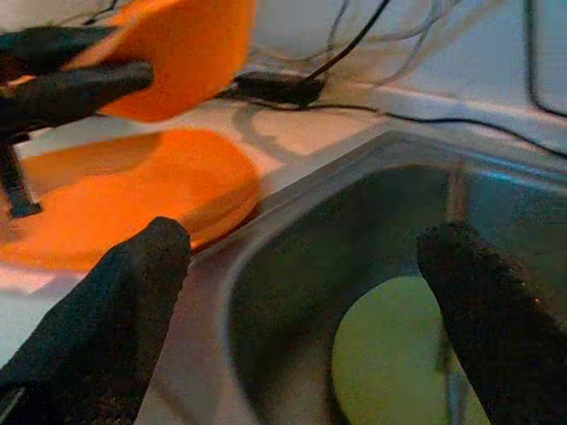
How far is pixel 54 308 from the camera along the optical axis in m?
0.06

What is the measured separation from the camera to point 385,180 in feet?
1.25

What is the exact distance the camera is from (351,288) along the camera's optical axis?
407 millimetres

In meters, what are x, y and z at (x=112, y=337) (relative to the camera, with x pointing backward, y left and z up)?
(-0.062, 0.031, -0.023)

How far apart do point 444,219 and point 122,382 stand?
0.39 meters

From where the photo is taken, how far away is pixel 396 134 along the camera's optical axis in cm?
45.0

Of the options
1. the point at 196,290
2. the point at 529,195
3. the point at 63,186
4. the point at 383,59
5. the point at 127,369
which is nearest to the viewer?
the point at 127,369

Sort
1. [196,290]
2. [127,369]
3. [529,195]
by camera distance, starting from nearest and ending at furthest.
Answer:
[127,369], [196,290], [529,195]

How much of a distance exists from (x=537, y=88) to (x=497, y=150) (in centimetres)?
7.9

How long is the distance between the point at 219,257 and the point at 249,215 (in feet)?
0.18

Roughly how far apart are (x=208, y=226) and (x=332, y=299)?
18.9 cm

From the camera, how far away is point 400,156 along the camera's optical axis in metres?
0.40

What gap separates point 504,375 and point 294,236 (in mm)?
229

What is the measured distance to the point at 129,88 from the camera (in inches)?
7.63

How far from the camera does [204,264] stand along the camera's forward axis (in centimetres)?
23.4

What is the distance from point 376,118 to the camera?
1.653 ft

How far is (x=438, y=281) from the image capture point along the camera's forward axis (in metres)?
0.09

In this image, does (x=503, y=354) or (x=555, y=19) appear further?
(x=555, y=19)

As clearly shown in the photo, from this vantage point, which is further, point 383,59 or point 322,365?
point 383,59

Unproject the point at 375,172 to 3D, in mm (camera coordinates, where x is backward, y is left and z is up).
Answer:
(-376, -97, 39)

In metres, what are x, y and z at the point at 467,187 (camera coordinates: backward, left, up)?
(-0.389, -0.202, 0.023)

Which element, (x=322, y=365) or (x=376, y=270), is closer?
(x=322, y=365)

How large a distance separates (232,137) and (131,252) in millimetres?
374
